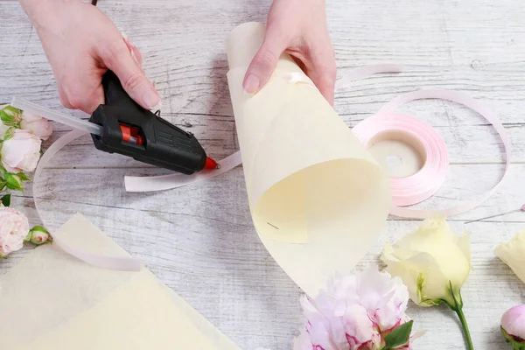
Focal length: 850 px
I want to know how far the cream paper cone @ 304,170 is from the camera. It's about 0.849 m away.
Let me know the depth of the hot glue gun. The camera is 0.820 m from the hot glue gun.
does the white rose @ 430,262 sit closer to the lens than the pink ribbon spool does yes
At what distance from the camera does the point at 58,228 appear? Depth: 0.866 m.
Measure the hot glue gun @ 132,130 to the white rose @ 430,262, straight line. Estimated: 0.307 m.
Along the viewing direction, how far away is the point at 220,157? 0.897 m, roughly.
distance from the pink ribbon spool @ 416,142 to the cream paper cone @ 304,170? Roughly 0.130 m.
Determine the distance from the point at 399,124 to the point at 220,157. About 0.192 m apart.
